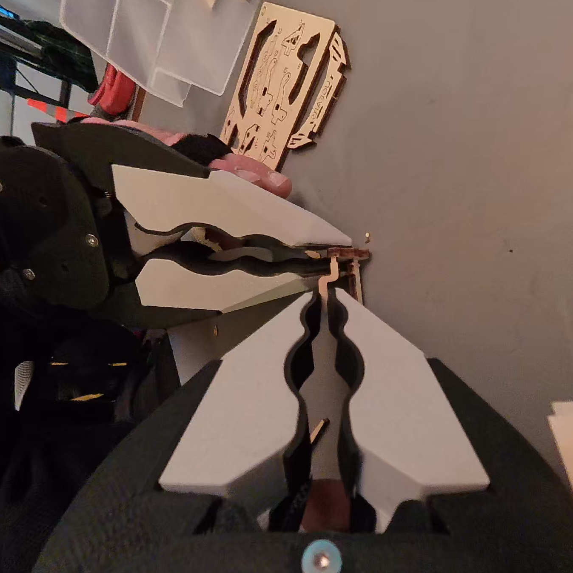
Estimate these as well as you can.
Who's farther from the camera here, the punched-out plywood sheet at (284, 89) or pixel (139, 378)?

pixel (139, 378)

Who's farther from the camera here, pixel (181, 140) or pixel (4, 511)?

pixel (4, 511)

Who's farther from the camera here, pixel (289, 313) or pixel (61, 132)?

pixel (61, 132)

